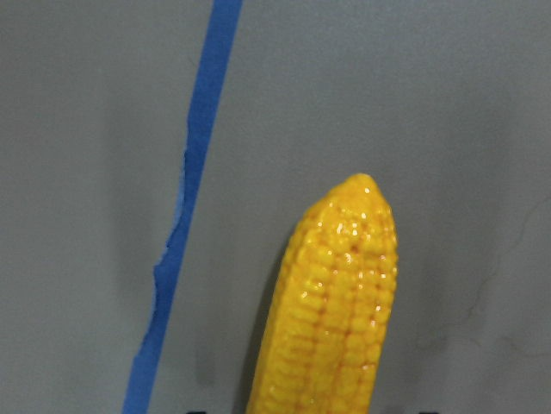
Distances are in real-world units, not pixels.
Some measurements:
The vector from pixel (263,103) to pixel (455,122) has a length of 72 millimetres.
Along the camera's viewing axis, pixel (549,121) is 148 millimetres out.
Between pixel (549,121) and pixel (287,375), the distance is 132 millimetres.
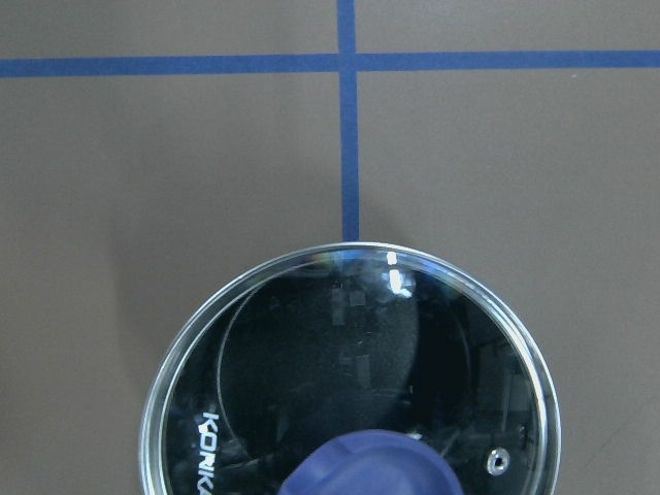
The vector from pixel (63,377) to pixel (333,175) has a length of 201 millimetres.
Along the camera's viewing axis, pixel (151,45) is 270 millimetres out.
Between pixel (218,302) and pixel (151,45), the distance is 154 millimetres.
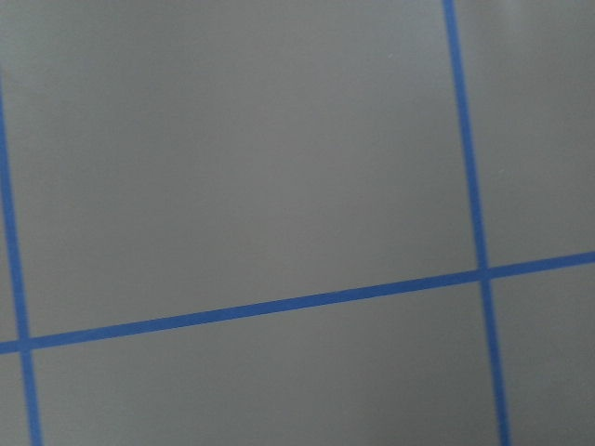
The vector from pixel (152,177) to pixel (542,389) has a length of 400 millimetres.
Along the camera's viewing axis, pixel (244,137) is 380 millimetres out.
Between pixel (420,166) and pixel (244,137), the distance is 160 millimetres.
